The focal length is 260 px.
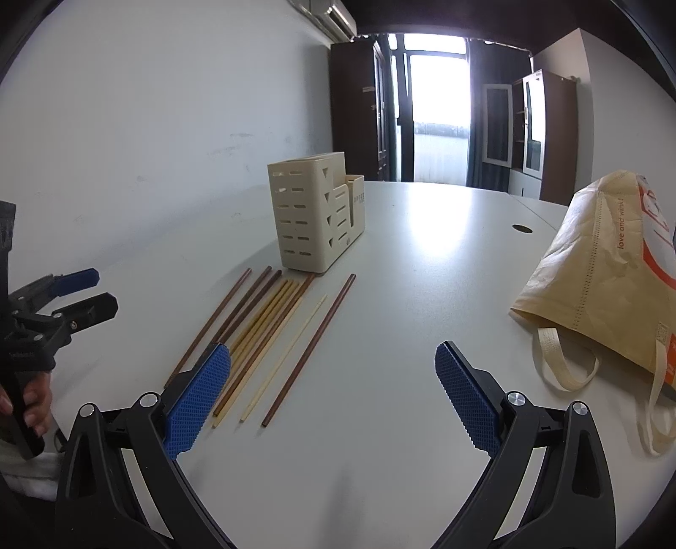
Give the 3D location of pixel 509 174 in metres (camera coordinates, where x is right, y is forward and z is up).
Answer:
(1.883, 2.218, 1.128)

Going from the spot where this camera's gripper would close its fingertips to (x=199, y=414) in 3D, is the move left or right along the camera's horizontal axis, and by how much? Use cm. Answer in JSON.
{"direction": "left", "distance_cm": 5.0}

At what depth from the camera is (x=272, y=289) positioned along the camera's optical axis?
1.158ft

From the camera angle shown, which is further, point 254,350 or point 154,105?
point 154,105

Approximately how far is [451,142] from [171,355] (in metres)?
3.349

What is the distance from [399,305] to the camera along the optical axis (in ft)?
1.014

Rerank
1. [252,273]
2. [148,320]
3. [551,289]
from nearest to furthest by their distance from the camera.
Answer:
[551,289], [148,320], [252,273]

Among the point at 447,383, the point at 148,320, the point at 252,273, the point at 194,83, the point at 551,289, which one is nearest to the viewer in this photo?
the point at 447,383

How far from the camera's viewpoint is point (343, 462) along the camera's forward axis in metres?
0.151

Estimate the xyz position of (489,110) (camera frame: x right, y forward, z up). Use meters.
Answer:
(1.672, 2.036, 1.839)

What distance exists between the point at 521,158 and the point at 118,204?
3.030 meters

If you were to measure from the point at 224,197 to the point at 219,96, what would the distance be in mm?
472

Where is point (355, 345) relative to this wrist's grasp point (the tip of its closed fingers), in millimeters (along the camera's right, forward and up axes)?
(17, 126, -31)

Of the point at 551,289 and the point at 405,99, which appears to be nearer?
the point at 551,289

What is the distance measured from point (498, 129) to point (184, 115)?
2896mm

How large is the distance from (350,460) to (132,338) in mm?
308

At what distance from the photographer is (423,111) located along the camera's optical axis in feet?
8.381

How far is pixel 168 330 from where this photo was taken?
0.922 feet

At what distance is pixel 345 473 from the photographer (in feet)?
0.471

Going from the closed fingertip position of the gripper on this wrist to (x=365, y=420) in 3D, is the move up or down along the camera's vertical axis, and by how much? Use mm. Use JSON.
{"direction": "down", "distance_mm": 75}

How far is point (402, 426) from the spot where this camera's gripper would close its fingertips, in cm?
10.3

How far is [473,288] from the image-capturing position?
32.6cm

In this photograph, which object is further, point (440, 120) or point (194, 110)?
point (440, 120)

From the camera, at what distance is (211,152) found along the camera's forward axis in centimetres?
89.1

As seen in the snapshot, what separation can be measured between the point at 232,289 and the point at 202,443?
23.5 cm

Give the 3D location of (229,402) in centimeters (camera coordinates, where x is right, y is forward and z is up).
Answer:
(-9.4, 19.5, -10.9)

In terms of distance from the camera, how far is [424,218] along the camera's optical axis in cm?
57.3
